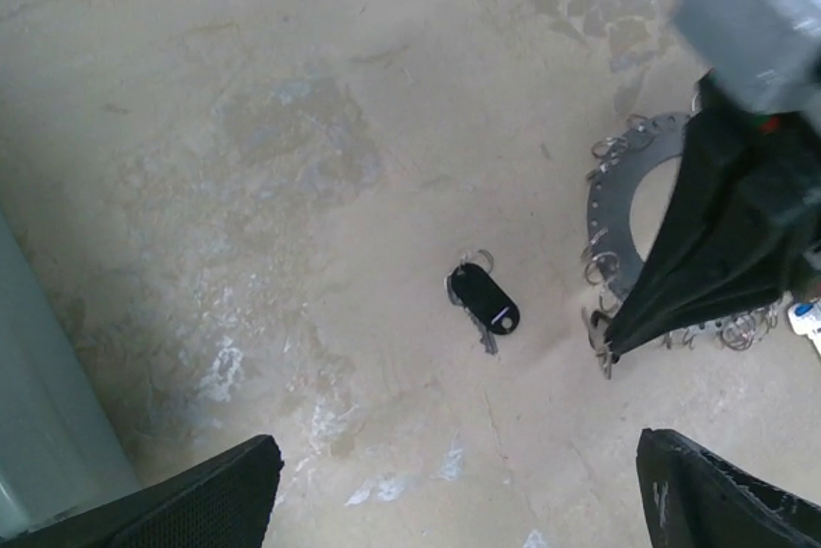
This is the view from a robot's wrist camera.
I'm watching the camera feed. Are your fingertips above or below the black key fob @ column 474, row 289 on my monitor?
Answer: Below.
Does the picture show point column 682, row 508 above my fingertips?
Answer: No.
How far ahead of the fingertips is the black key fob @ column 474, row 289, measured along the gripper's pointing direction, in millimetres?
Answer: ~173 millimetres.
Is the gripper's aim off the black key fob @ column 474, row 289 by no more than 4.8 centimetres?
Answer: No.
